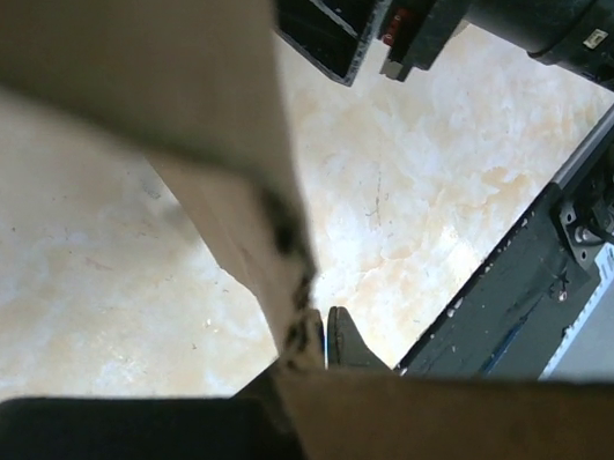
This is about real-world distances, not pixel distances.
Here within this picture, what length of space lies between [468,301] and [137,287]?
0.749ft

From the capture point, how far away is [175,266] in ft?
0.778

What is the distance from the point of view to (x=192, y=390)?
0.808 ft

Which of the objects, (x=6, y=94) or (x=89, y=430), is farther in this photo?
(x=6, y=94)

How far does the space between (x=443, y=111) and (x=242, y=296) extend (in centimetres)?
17.7

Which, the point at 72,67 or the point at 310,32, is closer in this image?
the point at 310,32

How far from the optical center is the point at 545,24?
153 mm

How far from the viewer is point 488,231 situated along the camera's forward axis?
35.7 centimetres

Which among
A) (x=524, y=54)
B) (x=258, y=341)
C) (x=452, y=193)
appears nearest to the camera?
(x=258, y=341)

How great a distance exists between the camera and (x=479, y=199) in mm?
349

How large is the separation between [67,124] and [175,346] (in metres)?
0.110

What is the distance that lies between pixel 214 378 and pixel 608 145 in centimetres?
38.1

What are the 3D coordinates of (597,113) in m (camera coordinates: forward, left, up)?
(0.423, -0.252, 0.101)

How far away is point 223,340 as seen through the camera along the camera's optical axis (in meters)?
0.253

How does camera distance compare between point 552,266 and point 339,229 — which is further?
point 552,266

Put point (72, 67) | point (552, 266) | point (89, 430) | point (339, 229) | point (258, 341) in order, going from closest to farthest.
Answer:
point (89, 430) < point (72, 67) < point (258, 341) < point (339, 229) < point (552, 266)

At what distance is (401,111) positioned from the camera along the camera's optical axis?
0.996 ft

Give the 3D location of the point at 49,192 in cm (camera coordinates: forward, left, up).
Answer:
(20.7, 10.5, 1.5)

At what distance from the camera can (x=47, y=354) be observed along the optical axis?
21.1 centimetres

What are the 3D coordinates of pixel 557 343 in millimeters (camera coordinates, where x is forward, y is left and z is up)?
(409, -211, -96)

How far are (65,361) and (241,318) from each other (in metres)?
0.082

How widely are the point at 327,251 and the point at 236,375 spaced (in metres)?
0.083

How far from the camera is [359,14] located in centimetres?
17.3
